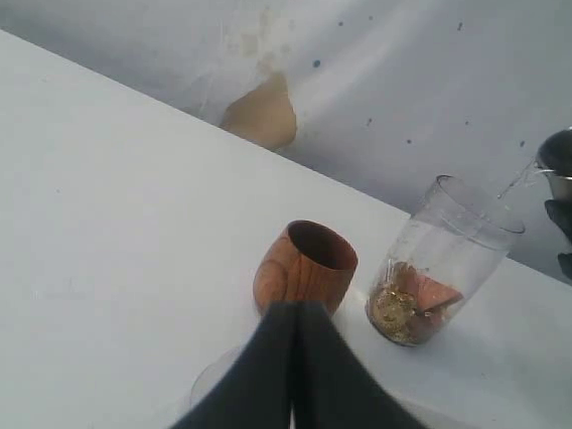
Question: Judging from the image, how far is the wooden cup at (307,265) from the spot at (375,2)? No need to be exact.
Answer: ~46 cm

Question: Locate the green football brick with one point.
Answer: green football brick not visible

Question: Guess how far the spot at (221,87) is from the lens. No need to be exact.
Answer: ~75 cm

